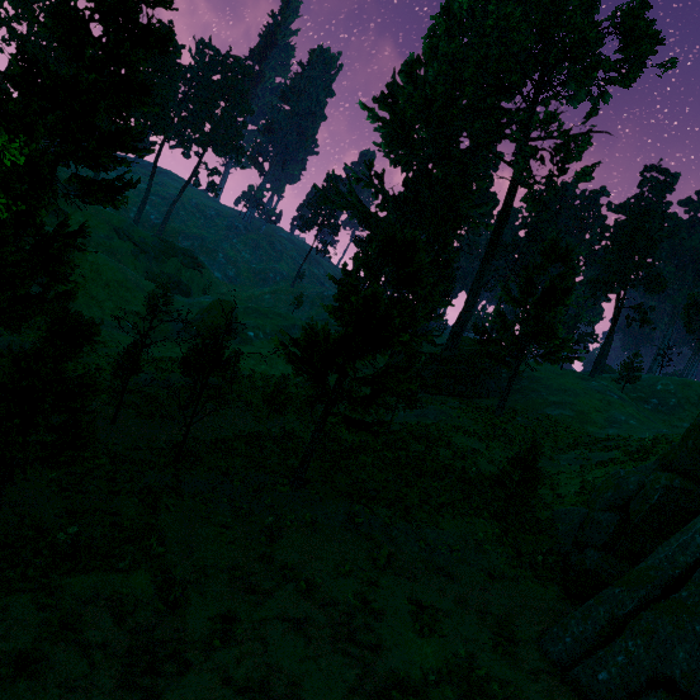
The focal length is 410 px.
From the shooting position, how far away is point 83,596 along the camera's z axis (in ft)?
32.6

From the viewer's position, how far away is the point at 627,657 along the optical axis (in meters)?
9.85

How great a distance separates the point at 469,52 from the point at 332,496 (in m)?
54.7

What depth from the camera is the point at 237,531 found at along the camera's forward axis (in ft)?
46.3

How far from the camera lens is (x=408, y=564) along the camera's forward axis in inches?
536

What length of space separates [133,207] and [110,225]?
21627 mm

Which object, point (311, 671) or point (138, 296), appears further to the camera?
point (138, 296)

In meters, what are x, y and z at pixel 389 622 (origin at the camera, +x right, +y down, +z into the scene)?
(1.05, 7.02, 10.80)

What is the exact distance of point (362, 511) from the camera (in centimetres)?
1525

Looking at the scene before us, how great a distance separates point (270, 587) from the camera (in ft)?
37.5

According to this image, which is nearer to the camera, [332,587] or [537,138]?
[332,587]

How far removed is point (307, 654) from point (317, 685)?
28.5 inches

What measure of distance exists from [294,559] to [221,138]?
74.2 meters

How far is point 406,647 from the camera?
1013 centimetres

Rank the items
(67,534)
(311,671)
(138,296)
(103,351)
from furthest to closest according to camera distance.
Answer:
(138,296)
(103,351)
(67,534)
(311,671)

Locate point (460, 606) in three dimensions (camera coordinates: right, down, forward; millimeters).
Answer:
(3310, 7586, 12284)

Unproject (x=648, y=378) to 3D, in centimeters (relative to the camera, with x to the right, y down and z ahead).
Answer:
(4384, 407, 5847)

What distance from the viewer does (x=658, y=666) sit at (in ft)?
30.8

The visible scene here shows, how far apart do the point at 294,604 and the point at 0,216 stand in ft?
45.9

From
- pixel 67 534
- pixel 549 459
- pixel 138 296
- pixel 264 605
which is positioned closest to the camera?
pixel 264 605

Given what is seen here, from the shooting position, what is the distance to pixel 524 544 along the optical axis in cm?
1575

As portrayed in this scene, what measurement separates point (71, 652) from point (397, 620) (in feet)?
23.9

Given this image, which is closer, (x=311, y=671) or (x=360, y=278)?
(x=311, y=671)
